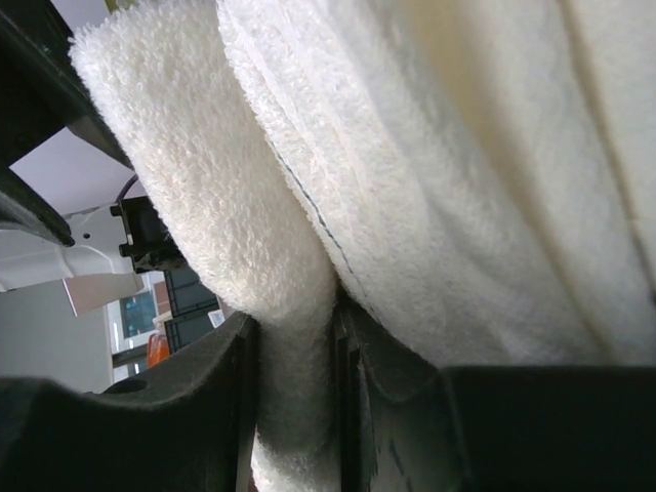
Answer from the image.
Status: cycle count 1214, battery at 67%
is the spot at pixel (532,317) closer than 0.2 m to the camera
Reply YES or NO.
YES

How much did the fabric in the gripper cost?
Can't tell from the photo.

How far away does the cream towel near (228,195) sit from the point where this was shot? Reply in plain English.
It's 0.107 m away.

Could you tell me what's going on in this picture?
A black gripper is pinching a fold of fluffy off-white fabric up close, with part of a room and some white and black equipment visible behind it on the left.

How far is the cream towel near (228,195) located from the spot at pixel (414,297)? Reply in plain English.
It comes to 0.050 m.

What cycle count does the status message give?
The cycle count is 1214.

